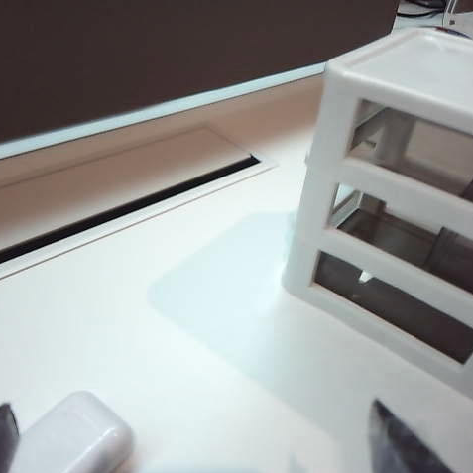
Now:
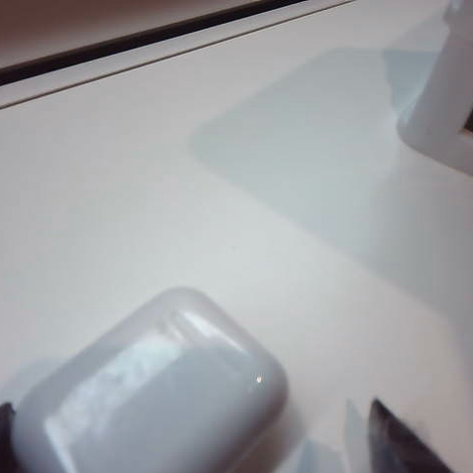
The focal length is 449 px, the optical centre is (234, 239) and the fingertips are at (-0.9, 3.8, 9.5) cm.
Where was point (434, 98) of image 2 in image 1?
[293, 265]
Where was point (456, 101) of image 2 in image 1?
[303, 269]
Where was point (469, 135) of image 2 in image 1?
[316, 287]
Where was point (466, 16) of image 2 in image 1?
[299, 228]
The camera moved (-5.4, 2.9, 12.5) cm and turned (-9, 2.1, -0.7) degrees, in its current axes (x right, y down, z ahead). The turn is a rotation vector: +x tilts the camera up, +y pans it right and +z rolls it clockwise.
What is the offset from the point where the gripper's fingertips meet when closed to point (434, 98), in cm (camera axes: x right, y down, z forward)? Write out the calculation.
In image 1: (293, 265)
Lens distortion: small
Corrected for the turn = (293, 265) rotated by (9, -2.1, 0.7) degrees = (277, 195)
Shift in x = 277 - 434 = -157 px
Pixels from centre = 277 - 234 = 43 px
Depth = (focal length * move right - pixels from centre * move ahead) / shift = (449 * (-5.4) - 43 * 12.5) / (-157) = (-2424.6 - 537.5) / (-157) = -2962.1 / (-157) = 18.9 cm
Right of the camera = (x - centre x) * depth / focal length = (434 - 234) * 18.9 / 449 = 8.4 cm
Down from the camera = (y - centre y) * depth / focal length = (98 - 239) * 18.9 / 449 = -5.9 cm
From the fingertips = (right, down, depth) - fingertips = (8.4, -5.9, 18.9) - (-0.9, 3.8, 9.5) = (9.3, -9.7, 9.4) cm
Between the fingers? no
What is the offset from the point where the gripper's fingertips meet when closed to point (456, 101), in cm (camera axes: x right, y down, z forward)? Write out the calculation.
In image 1: (303, 269)
Lens distortion: small
Corrected for the turn = (303, 269) rotated by (9, -2.1, 0.7) degrees = (286, 199)
Shift in x = 286 - 456 = -170 px
Pixels from centre = 286 - 234 = 52 px
Depth = (focal length * move right - pixels from centre * move ahead) / shift = (449 * (-5.4) - 52 * 12.5) / (-170) = (-2424.6 - 650) / (-170) = -3074.6 / (-170) = 18.1 cm
Right of the camera = (x - centre x) * depth / focal length = (456 - 234) * 18.1 / 449 = 8.9 cm
Down from the camera = (y - centre y) * depth / focal length = (101 - 239) * 18.1 / 449 = -5.6 cm
From the fingertips = (right, down, depth) - fingertips = (8.9, -5.6, 18.1) - (-0.9, 3.8, 9.5) = (9.8, -9.4, 8.6) cm
Between the fingers? no
